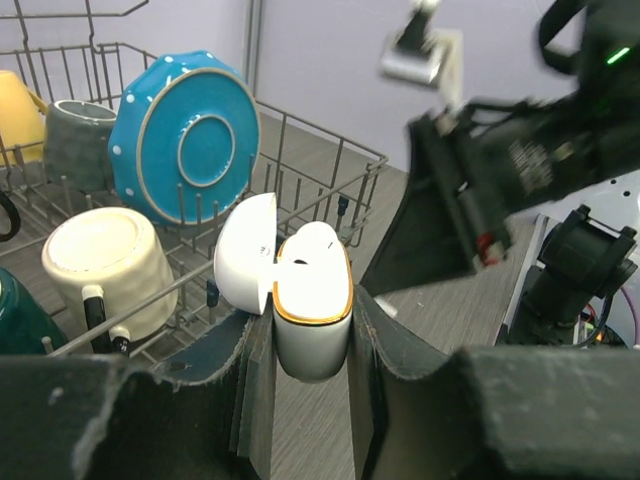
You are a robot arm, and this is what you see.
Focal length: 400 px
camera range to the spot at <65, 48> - 58.2 cm.
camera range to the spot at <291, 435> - 33.5 cm.
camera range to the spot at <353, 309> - 11.2 cm.
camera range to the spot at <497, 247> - 22.8 cm.
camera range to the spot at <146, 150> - 37.2 cm.
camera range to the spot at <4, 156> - 48.3 cm.
